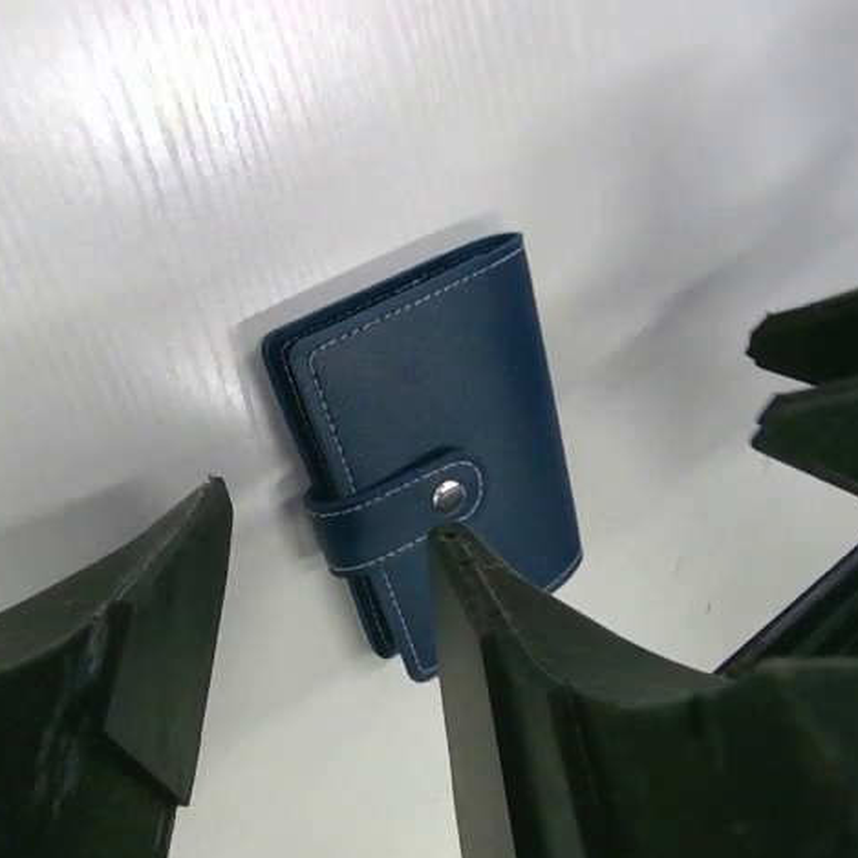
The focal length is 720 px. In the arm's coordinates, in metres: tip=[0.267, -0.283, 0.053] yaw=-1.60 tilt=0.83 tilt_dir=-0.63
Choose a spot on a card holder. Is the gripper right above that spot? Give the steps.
Card holder: at (416, 397)
Spot straight below the gripper: (261, 497)
Error right in the picture ≈ 0.033 m
Error up in the picture ≈ 0.025 m
Picture right, in the arm's axes = (cos(yaw), sin(yaw)) = (cos(-1.60), sin(-1.60)) = (-0.029, -1.000)
Picture up, in the arm's axes = (-sin(yaw), cos(yaw)) = (1.000, -0.029)
Move = error right · picture right + error up · picture up = 0.033 · (-0.029, -1.000) + 0.025 · (1.000, -0.029) = (0.024, -0.034) m
Target = tip + move = (0.267, -0.283) + (0.024, -0.034) = (0.291, -0.317) m
Length of the move = √(0.024² + (-0.034)²) = 0.042 m
Lined up (within 0.02 m)? 0.042 ≥ 0.02, so no
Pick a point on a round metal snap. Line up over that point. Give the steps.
Round metal snap: at (449, 498)
Spot straight below the gripper: (261, 497)
Error right in the picture ≈ 0.042 m
Error up in the picture ≈ -0.002 m
Picture right, in the arm's axes = (cos(yaw), sin(yaw)) = (cos(-1.60), sin(-1.60)) = (-0.029, -1.000)
Picture up, in the arm's axes = (-sin(yaw), cos(yaw)) = (1.000, -0.029)
Move = error right · picture right + error up · picture up = 0.042 · (-0.029, -1.000) + (-0.002) · (1.000, -0.029) = (-0.003, -0.042) m
Target = tip + move = (0.267, -0.283) + (-0.003, -0.042) = (0.264, -0.325) m
Length of the move = √((-0.003)² + (-0.042)²) = 0.042 m
Already lined up (within 0.02 m)? 0.042 ≥ 0.02, so no
